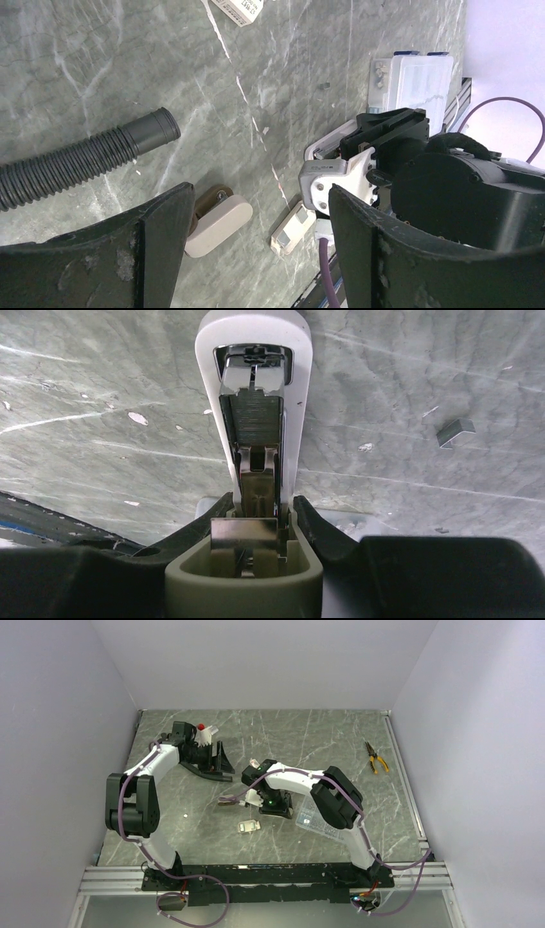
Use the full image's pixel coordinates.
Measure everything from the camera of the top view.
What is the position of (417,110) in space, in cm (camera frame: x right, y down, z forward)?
(15.0, -4.7, 28.4)

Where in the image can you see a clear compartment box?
[411, 80]

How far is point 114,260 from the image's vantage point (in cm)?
7.5

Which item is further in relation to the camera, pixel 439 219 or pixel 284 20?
pixel 284 20

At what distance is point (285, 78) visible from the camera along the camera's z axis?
0.284 meters

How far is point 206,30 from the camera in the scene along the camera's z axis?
0.709 ft

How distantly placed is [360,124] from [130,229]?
0.297m

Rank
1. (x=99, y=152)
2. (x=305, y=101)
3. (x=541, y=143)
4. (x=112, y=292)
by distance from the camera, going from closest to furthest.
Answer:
(x=112, y=292), (x=99, y=152), (x=305, y=101), (x=541, y=143)

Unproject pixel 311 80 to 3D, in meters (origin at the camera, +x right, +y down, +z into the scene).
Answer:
(0.044, -0.084, 0.310)

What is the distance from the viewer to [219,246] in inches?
10.83

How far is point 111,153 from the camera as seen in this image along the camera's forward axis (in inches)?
6.71

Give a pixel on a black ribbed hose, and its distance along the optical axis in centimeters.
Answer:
(83, 164), 16.1 centimeters

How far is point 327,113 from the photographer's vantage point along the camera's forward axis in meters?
0.343

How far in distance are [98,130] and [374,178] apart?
22.3 cm

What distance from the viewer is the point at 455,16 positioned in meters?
0.551

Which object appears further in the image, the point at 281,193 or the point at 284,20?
the point at 281,193

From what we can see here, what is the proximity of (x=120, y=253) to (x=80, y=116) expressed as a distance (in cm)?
13.5

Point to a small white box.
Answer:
(292,228)

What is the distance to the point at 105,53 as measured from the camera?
175 mm

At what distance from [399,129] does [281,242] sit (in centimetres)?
18.0
